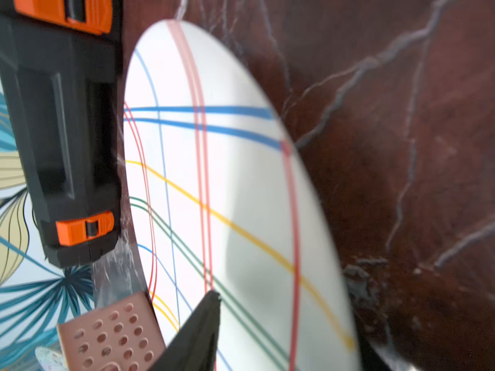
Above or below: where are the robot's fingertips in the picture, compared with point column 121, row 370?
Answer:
above
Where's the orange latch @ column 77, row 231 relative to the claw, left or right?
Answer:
left
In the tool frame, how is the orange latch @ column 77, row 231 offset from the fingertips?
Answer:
23.2 centimetres left; 7.5 centimetres down; 13.7 centimetres forward
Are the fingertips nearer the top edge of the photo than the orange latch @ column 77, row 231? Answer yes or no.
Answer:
no
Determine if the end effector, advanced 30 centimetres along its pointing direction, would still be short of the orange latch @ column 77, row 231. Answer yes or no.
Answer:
no
